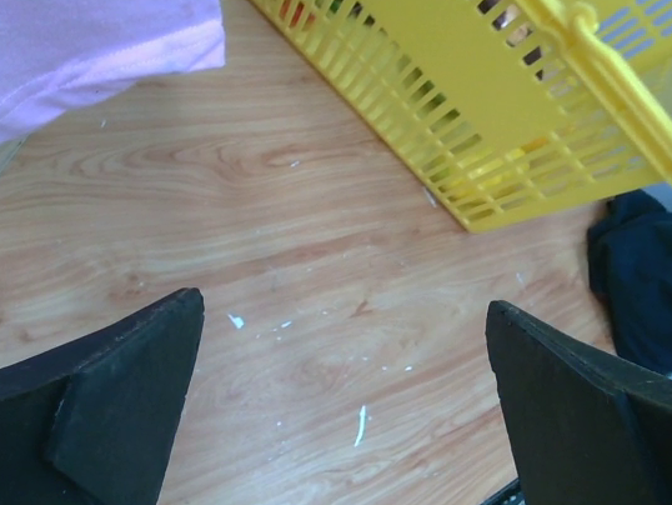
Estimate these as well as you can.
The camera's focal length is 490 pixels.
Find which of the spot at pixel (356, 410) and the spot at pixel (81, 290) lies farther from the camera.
The spot at pixel (356, 410)
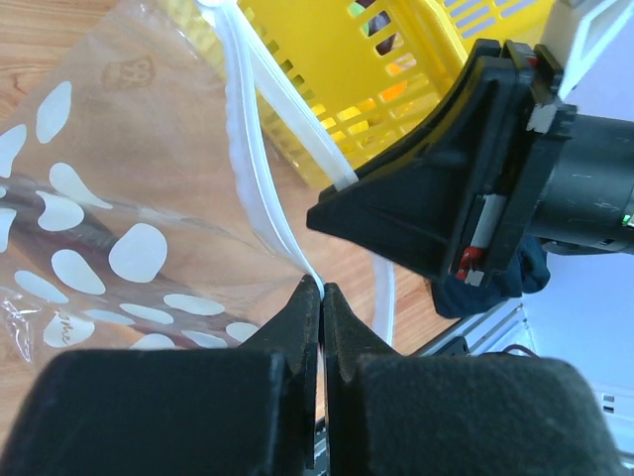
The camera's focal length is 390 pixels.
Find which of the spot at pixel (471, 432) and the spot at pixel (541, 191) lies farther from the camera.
The spot at pixel (541, 191)
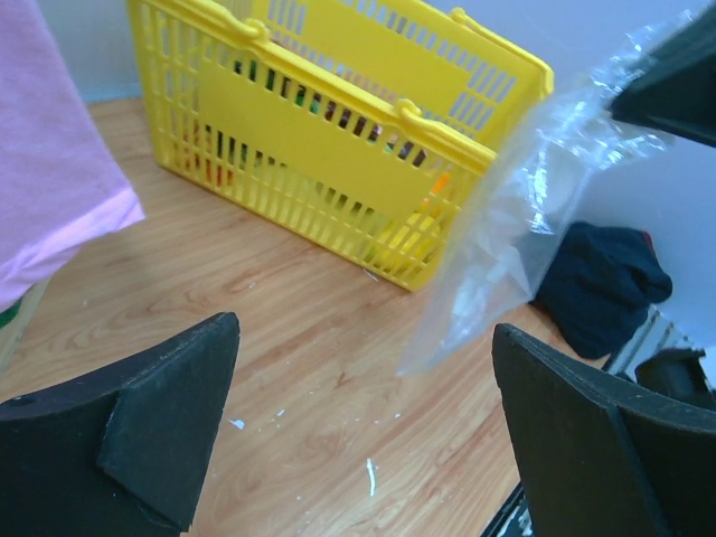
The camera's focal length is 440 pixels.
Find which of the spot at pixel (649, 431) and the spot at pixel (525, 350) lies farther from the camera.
The spot at pixel (525, 350)
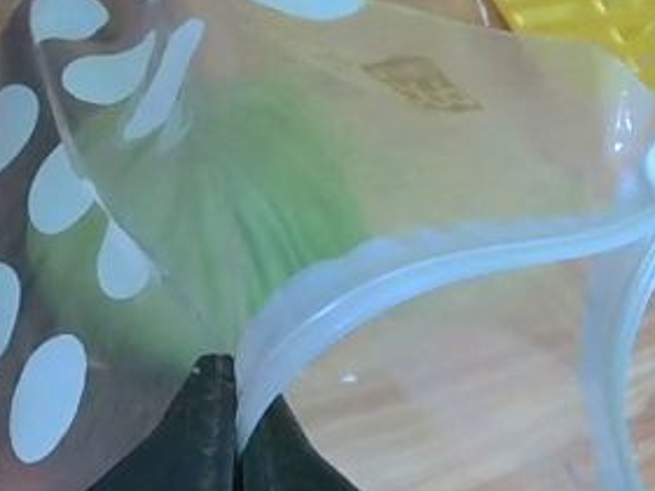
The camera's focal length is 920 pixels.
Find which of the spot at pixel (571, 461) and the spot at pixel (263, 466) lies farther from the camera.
The spot at pixel (571, 461)
